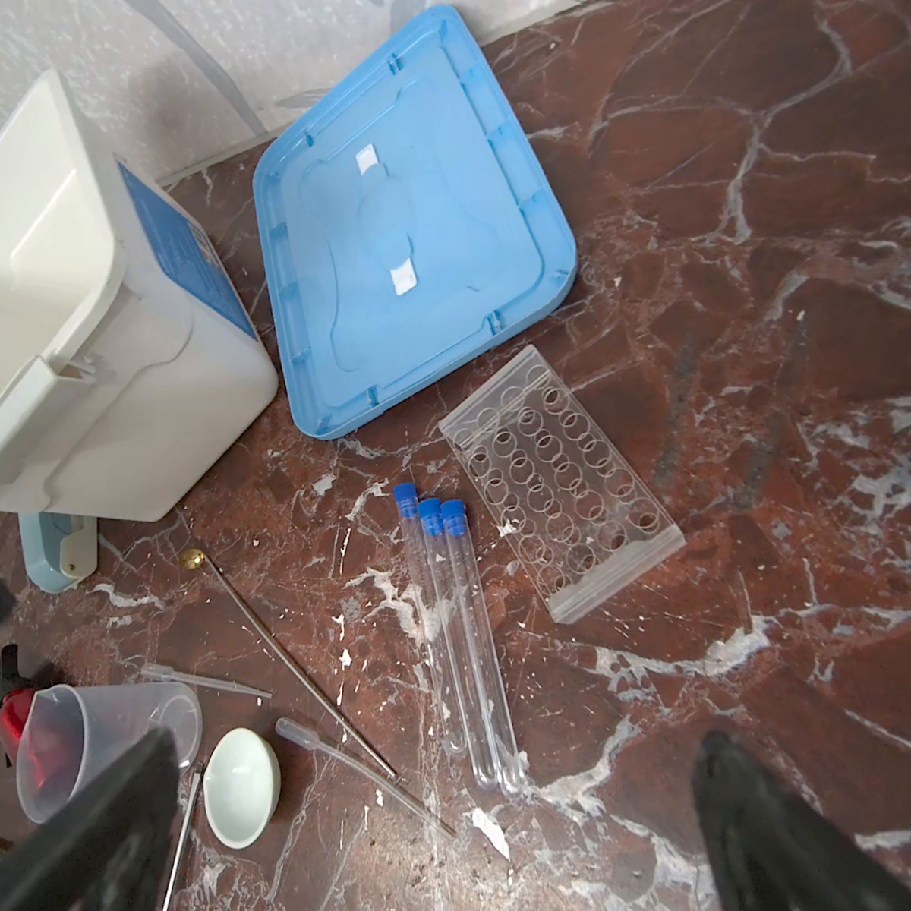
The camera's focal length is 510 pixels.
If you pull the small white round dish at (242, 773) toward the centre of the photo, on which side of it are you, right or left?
right
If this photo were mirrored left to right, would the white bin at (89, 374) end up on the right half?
yes
